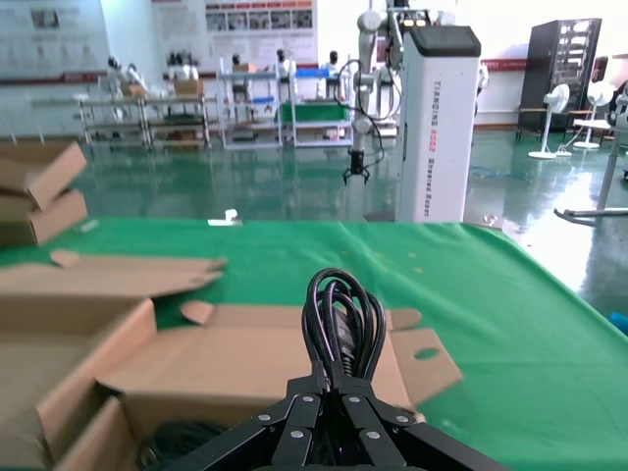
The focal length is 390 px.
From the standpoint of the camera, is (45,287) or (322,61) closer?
(45,287)

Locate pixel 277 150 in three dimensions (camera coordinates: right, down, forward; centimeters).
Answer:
(-58.8, -131.8, 582.8)

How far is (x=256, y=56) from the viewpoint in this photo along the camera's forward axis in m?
6.335

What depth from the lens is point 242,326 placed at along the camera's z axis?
46.9cm

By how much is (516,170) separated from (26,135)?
760.0 cm

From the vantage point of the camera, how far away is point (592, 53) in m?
5.353

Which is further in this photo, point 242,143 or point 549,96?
point 242,143

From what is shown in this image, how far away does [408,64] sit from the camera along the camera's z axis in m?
1.636

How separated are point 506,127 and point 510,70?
87.7cm

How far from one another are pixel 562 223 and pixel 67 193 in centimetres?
295.3

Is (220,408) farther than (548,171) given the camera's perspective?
No

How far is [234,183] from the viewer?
13.661 feet

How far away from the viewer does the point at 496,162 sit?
4478mm

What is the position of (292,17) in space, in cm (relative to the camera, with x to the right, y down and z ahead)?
(-37.3, -355.9, 615.8)

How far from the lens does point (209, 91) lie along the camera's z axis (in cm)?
641.3

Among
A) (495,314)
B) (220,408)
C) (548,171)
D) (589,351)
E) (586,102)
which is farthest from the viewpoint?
(586,102)

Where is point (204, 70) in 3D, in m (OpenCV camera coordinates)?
(-1.862, -2.801, 6.389)

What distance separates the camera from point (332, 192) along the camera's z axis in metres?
3.760

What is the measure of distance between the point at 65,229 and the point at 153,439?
643 mm

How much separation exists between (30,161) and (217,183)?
3.376m

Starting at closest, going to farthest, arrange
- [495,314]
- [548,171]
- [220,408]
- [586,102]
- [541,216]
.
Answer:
[220,408] < [495,314] < [541,216] < [548,171] < [586,102]

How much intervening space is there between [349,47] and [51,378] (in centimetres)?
675.7

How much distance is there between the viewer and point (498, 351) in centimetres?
41.8
